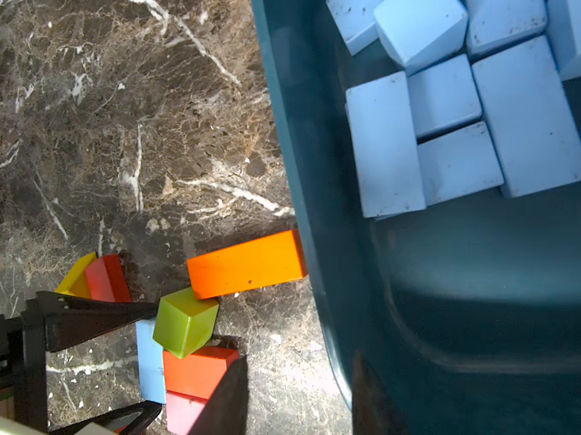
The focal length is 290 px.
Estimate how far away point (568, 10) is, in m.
0.111
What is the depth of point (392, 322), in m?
0.157
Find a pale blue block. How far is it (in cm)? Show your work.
Pixel: (528, 115)
Edge pixels: (504, 50), (548, 188)
Size in the image = √((548 - 504)² + (188 - 50)²) = 145 px
True size ≈ 6.0 cm
Depth = focal length · true size / size in the image = 290 · 6.0 / 145 = 12.0 cm
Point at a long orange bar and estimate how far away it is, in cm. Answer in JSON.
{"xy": [265, 261], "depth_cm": 18.4}
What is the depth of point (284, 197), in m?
0.194
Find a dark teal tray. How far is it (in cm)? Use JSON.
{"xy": [525, 313], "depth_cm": 13.9}
